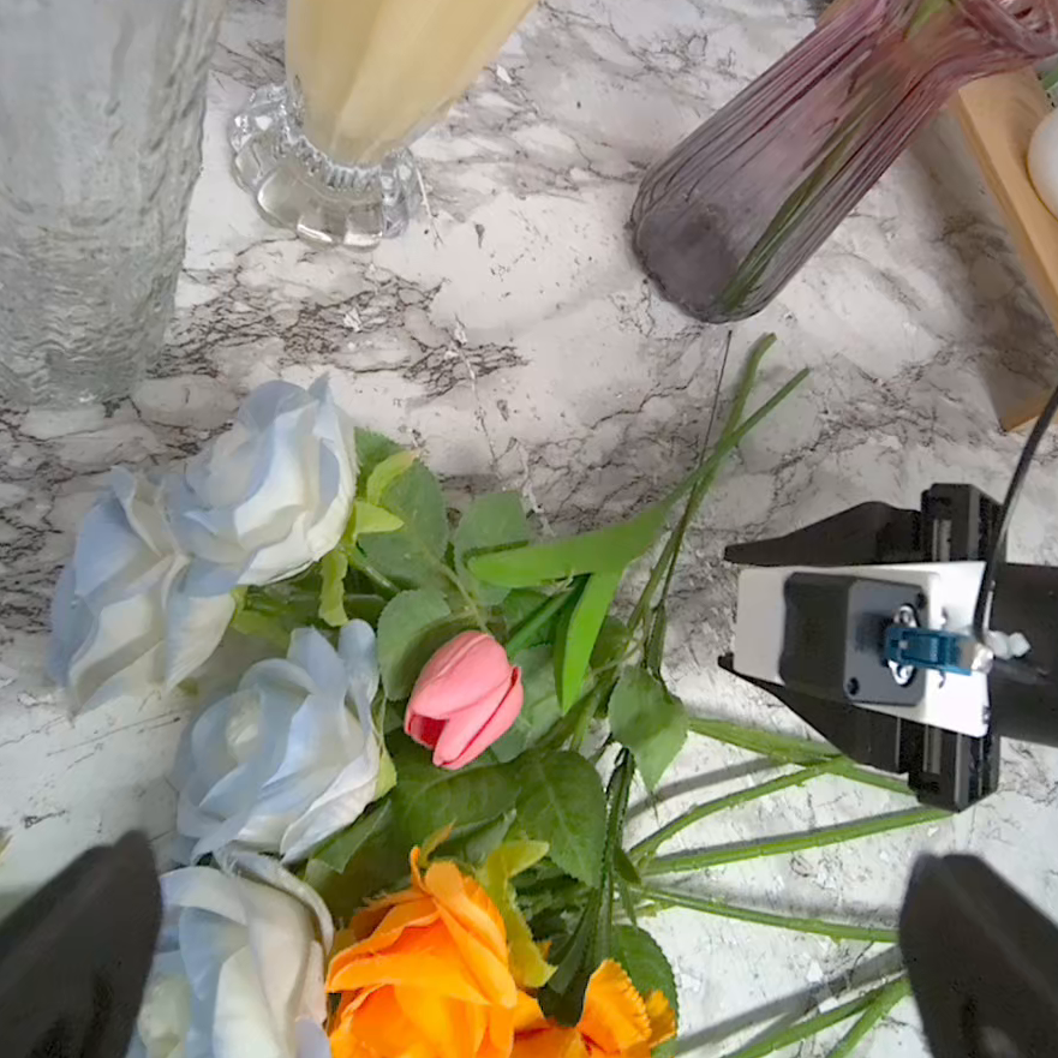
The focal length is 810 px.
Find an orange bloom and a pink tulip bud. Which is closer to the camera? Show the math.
Orange bloom: at (432, 999), depth ≈ 20.9 cm
Pink tulip bud: at (464, 704), depth ≈ 25.4 cm
Depths: 20.9 < 25.4
Closer: orange bloom
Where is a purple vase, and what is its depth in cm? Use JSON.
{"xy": [745, 198], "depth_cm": 40.3}
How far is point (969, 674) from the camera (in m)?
0.22
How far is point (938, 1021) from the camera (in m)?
0.09
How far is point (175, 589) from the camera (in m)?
0.23
